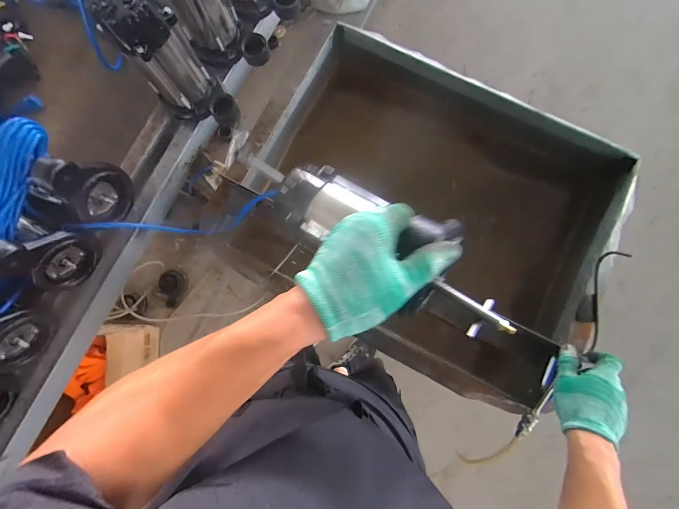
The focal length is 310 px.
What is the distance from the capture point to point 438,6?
1820 mm

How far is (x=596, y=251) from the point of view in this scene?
1.971 ft

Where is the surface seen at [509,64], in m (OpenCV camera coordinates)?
(0.838, -0.938, 1.520)

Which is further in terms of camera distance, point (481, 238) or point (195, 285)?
point (195, 285)

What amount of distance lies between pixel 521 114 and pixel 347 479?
0.764 m

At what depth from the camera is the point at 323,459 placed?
10.54 inches

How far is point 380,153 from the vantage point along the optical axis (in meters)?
0.838

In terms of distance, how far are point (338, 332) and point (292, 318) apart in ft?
0.117

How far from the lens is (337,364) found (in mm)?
1269

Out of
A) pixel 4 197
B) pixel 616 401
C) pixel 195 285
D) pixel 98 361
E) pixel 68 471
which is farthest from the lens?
pixel 195 285

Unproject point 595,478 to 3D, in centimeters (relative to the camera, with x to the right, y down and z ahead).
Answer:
(30.6, 26.8, 36.9)

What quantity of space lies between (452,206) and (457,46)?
3.383 feet

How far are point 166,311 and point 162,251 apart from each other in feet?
0.885

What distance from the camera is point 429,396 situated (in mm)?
1267

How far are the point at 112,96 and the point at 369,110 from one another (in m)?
0.573

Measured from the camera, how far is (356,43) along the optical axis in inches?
27.33

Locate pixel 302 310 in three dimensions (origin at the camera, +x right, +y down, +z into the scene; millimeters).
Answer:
(-28, 42, 233)

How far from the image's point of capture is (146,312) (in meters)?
1.377

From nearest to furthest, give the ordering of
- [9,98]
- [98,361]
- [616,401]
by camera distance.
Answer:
[616,401]
[9,98]
[98,361]

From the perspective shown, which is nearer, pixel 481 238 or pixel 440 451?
pixel 481 238

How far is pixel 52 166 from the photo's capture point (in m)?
0.478

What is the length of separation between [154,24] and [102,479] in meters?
0.554

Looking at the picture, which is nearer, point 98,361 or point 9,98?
point 9,98
